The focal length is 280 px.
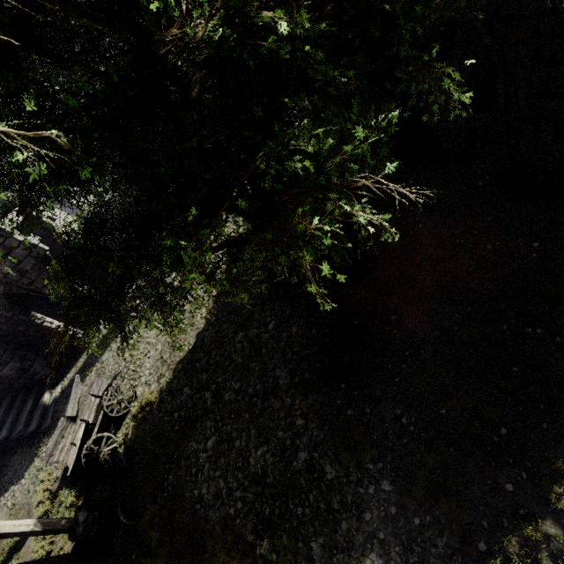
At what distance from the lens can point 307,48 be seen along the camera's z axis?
8.05ft

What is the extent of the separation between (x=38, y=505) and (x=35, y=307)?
32.1ft

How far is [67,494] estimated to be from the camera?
10.4m

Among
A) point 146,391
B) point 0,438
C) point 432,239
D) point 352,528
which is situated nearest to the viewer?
point 352,528

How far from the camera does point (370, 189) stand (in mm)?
10570

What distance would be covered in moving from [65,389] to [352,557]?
1484 centimetres

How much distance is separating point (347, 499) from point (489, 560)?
2387mm

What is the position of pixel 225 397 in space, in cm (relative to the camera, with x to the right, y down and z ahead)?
(-180, 368, 895)

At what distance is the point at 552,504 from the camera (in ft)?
14.6

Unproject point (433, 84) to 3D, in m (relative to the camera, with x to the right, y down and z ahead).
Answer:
(2.04, -2.68, 3.81)

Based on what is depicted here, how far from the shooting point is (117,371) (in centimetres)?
1188

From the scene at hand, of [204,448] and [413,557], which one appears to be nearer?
[413,557]

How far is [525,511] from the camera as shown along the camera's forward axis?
14.9 ft

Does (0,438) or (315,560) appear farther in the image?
(0,438)

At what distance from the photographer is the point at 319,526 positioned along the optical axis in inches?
233

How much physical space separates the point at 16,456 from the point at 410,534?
56.7 feet

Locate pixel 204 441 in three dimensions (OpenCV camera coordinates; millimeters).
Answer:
(-2331, 4808, 8523)

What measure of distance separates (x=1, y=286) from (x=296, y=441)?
44.6 feet

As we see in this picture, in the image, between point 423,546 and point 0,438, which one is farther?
point 0,438

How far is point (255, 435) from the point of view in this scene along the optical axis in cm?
776

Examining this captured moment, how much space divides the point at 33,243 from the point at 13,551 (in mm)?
11442

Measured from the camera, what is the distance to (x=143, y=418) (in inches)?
405

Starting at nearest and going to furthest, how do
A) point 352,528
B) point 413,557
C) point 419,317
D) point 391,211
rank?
1. point 413,557
2. point 352,528
3. point 419,317
4. point 391,211
